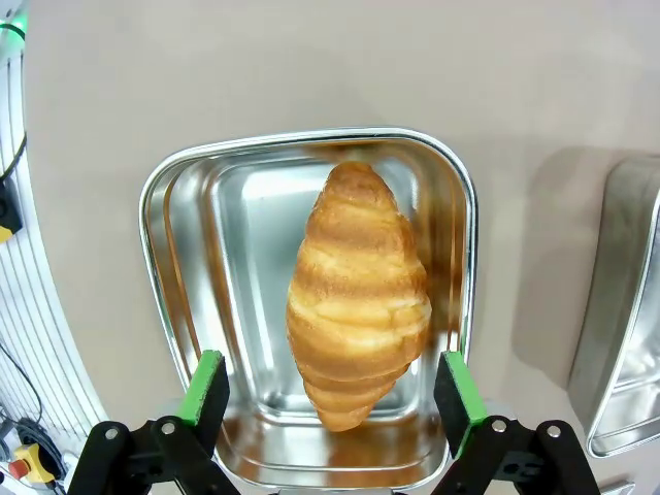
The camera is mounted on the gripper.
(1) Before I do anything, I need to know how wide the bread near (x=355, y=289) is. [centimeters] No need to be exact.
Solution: 7
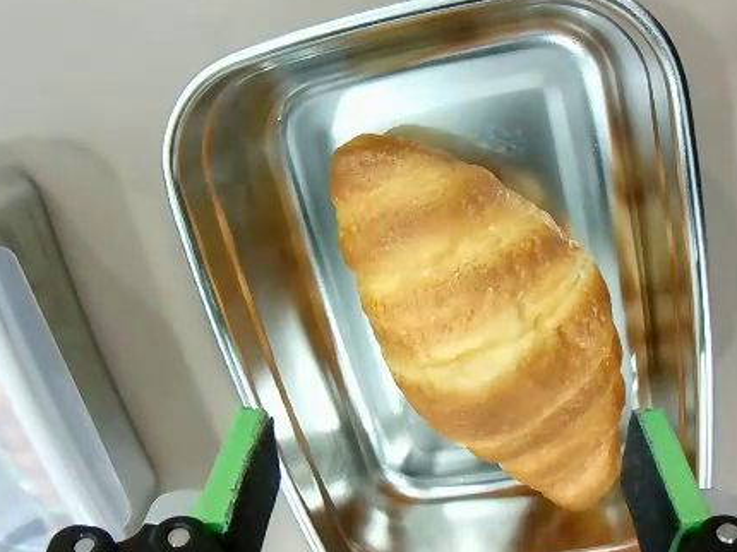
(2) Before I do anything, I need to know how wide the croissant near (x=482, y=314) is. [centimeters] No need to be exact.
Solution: 7
